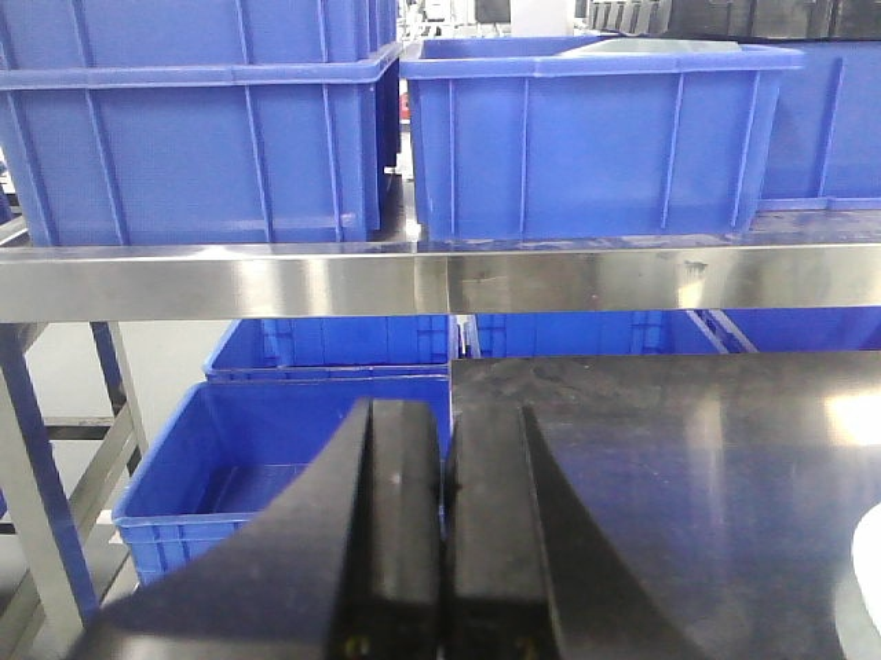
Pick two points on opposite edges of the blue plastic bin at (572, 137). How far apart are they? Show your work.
Physical size ≈ 32.1 cm
Edges: (412, 141), (768, 133)
Size in the image = √((768 - 412)² + (141 - 133)²) = 356 px
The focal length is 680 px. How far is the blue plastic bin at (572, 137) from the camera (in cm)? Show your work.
Distance = focal length × physical size / size in the image = 680 × 32.1 / 356 = 61.3 cm
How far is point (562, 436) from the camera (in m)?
0.513
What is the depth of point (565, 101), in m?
0.606
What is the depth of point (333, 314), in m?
0.616
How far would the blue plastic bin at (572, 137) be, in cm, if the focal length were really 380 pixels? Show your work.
Distance = focal length × physical size / size in the image = 380 × 32.1 / 356 = 34.3 cm
